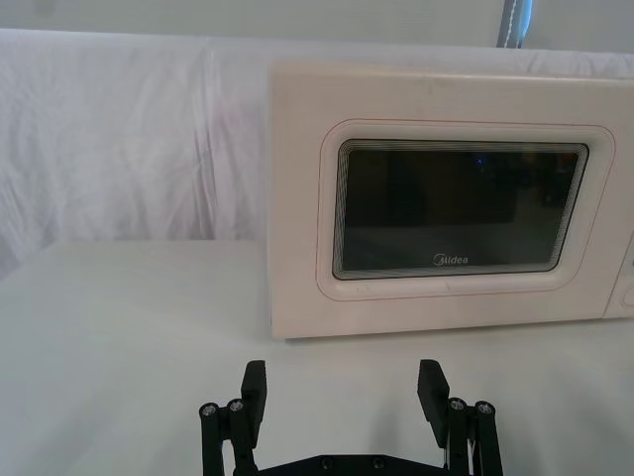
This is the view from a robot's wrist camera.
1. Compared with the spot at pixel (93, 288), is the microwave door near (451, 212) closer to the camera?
Yes
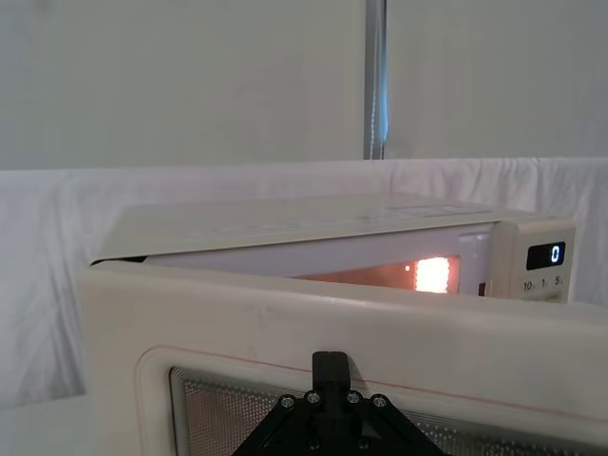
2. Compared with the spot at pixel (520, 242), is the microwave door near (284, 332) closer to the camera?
Yes
